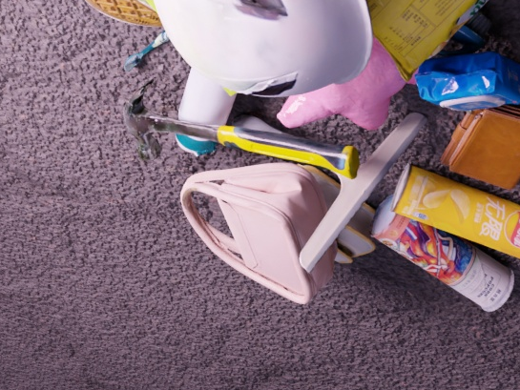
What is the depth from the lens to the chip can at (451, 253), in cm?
123.9
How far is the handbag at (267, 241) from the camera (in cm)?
121.0
